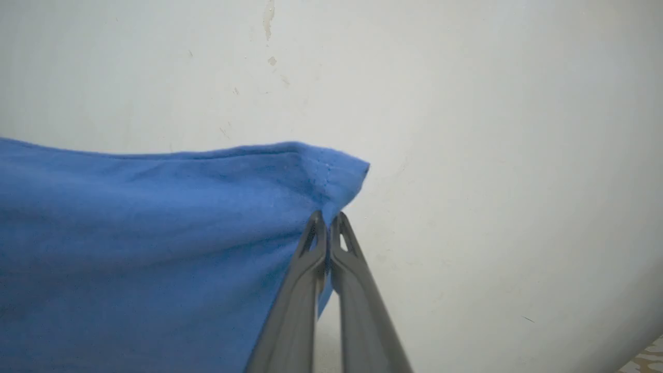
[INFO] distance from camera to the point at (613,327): 47cm
